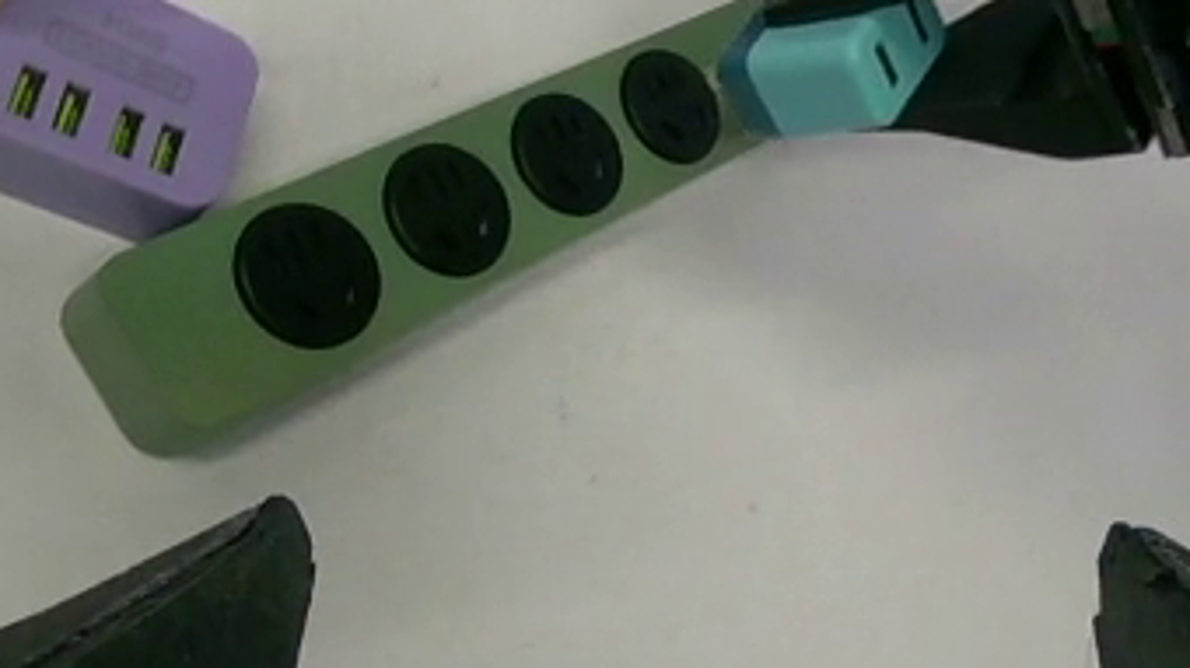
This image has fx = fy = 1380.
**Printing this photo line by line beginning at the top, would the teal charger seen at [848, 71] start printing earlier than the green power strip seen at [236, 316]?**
yes

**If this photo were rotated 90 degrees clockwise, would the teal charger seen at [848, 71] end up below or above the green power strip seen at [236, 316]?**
below

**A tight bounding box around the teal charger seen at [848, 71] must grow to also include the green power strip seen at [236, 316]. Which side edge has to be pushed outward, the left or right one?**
left

